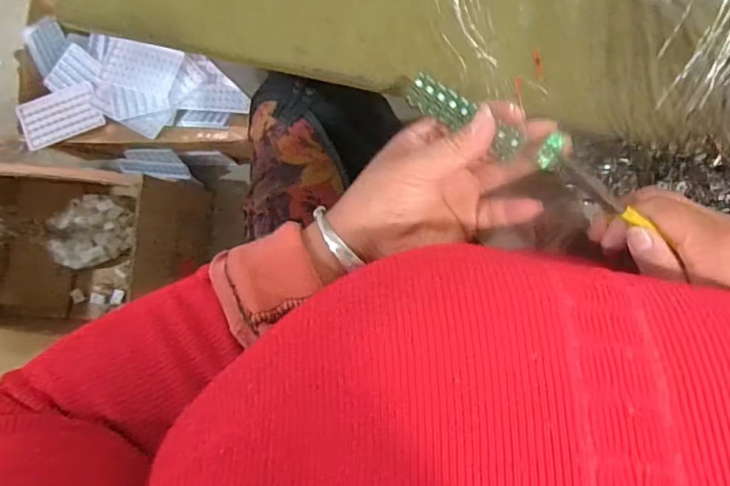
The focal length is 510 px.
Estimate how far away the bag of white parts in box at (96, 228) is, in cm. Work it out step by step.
Opposite edges: (46, 233), (135, 233)
Physical span: about 17.3 cm
Span in pixels = 135 - 46 = 89 px
Depth = focal length * physical span / span in pixels = 510 * 17.3 / 89 = 99.1 cm
